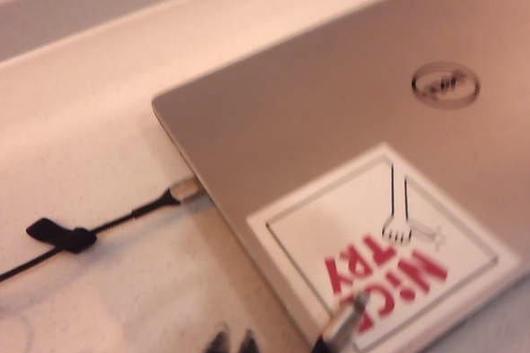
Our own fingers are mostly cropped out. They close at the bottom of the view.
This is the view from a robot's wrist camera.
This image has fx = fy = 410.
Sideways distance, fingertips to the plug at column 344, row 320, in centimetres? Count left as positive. -3.8
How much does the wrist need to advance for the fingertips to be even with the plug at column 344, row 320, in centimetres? 5.5
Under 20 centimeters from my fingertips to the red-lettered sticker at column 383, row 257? Yes.
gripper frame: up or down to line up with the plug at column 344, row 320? down
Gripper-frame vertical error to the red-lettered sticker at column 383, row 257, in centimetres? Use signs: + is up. -4.2
